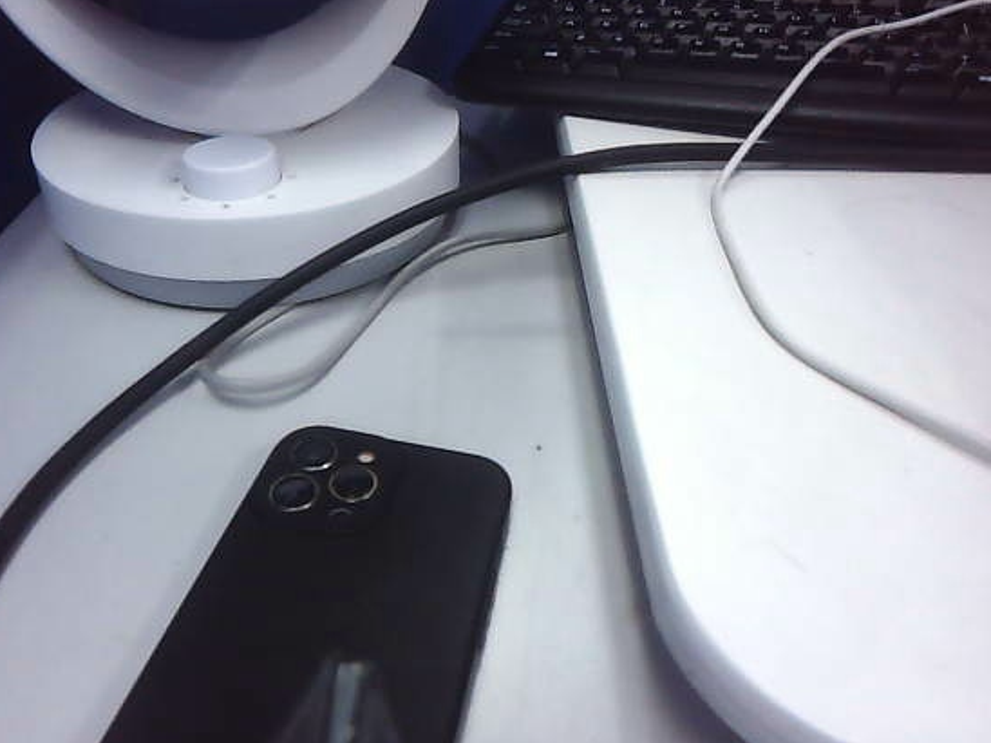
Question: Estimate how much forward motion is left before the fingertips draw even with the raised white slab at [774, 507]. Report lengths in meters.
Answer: around 0.092 m

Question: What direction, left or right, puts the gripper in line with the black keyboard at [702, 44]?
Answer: right

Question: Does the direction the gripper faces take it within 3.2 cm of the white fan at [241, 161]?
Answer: no

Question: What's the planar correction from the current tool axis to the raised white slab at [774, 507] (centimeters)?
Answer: right: 9.2 cm, down: 5.2 cm

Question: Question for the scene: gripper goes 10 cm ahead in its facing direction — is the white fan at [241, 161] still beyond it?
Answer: yes

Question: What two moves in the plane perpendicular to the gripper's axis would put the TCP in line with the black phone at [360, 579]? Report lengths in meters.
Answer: left: 0.010 m, down: 0.087 m

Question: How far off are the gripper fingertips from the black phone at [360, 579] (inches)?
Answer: around 5.3 in

